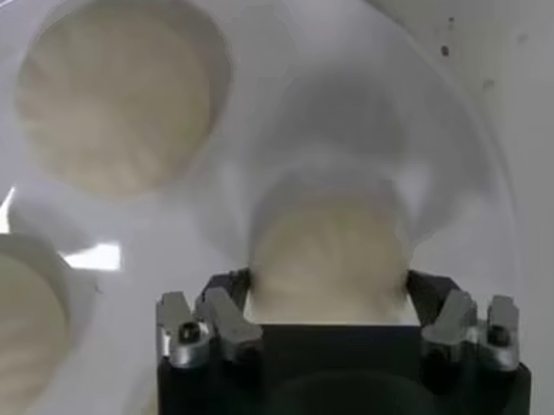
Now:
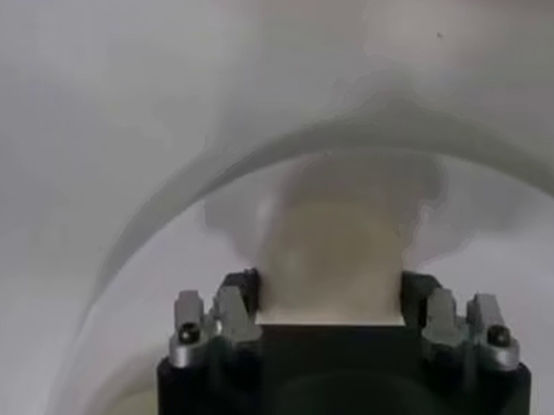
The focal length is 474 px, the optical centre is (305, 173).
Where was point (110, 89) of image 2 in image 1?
out of view
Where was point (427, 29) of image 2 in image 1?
out of view
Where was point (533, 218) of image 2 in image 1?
[333, 25]
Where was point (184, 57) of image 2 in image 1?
out of view
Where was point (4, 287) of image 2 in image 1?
out of view
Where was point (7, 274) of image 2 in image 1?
out of view
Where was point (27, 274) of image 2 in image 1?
out of view
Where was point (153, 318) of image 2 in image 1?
out of view
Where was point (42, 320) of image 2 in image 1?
out of view
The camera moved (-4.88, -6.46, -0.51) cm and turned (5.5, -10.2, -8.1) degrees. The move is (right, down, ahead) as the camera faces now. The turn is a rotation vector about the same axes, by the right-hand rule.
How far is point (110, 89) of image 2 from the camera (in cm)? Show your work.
In image 1: out of view, so can't triangulate
Estimated depth: about 24.9 cm
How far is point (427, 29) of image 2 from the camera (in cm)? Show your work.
In image 1: out of view, so can't triangulate
Estimated depth: about 24.9 cm
